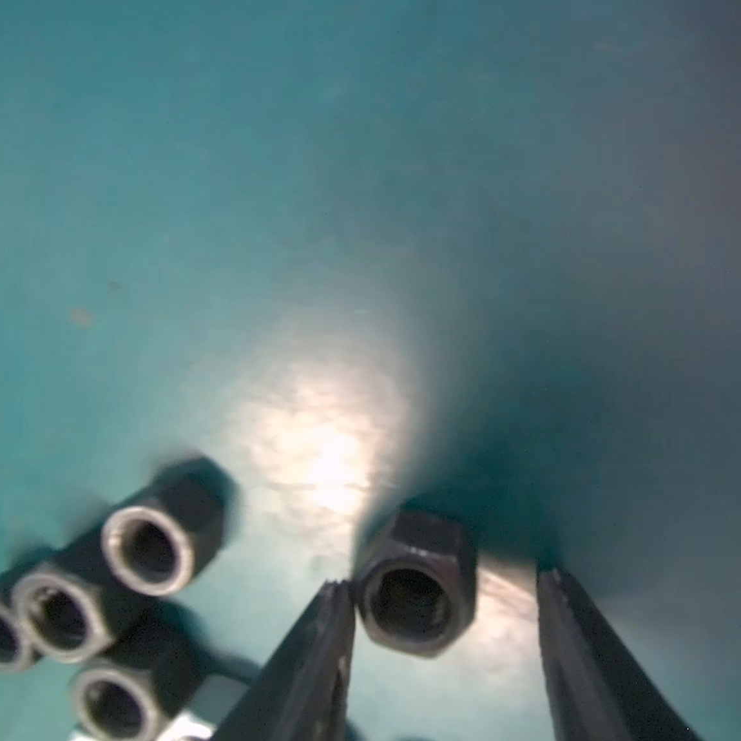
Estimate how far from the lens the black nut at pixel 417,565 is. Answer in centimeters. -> Approx. 8.2 centimeters.
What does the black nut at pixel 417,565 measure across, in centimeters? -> Approx. 2.3 centimeters.
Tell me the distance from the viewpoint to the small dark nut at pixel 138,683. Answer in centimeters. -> Approx. 10.1 centimeters.
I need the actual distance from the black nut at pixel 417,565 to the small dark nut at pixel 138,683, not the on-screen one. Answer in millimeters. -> Approx. 77 millimeters.
